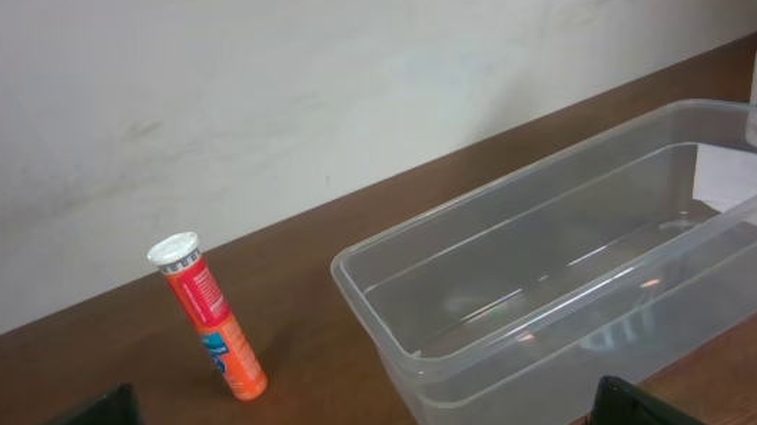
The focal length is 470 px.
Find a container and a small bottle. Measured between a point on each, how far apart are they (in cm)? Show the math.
Container: at (558, 282), depth ≈ 37.2 cm
Small bottle: at (176, 258), depth ≈ 29.1 cm
Offset across the image ≈ 27.4 cm
Depth offset = 37.2 - 29.1 = 8.1 cm
Distance = sqrt(offset across the image^2 + depth offset^2) = sqrt(27.4^2 + 8.1^2) = 28.6 cm
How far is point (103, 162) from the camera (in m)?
0.532
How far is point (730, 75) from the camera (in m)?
0.639
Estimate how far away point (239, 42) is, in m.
0.528
